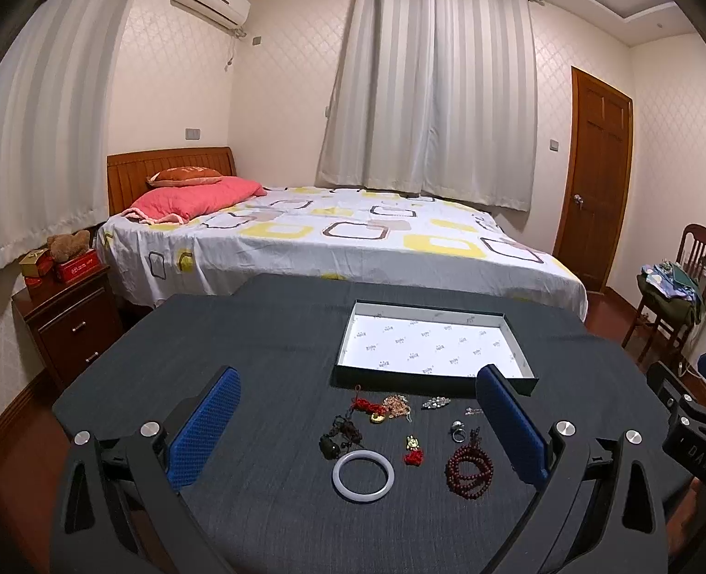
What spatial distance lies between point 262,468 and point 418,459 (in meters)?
0.18

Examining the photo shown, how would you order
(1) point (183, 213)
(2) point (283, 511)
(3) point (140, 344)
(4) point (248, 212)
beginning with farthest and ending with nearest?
(4) point (248, 212) > (1) point (183, 213) > (3) point (140, 344) > (2) point (283, 511)

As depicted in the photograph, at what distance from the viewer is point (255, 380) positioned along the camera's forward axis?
404 mm

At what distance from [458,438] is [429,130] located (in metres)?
2.04

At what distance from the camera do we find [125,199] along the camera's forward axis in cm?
111.1

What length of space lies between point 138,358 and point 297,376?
1.013ft

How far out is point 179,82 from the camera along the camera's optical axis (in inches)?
51.41

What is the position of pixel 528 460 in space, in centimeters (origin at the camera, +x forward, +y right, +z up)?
(6.1, 5.2, -5.2)

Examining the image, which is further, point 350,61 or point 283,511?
point 350,61

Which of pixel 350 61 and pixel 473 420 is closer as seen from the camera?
pixel 473 420

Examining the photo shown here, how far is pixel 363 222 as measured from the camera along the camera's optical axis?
44.46 inches

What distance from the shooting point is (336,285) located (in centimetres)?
76.4

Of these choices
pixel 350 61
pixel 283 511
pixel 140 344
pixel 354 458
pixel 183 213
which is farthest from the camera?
pixel 350 61

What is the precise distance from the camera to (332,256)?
823 mm

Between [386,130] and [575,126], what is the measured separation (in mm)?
1646

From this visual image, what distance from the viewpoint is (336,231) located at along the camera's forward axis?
3.191ft

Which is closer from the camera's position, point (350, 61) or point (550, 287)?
point (550, 287)

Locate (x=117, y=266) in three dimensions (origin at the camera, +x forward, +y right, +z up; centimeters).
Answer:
(93.7, -104.3, 9.2)

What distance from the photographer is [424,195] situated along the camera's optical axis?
2.03 meters

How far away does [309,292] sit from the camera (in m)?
0.70

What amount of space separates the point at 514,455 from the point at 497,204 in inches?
87.55

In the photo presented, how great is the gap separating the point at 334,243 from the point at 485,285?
1.517ft

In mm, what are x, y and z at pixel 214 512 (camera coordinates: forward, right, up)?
(203, -150, -240)
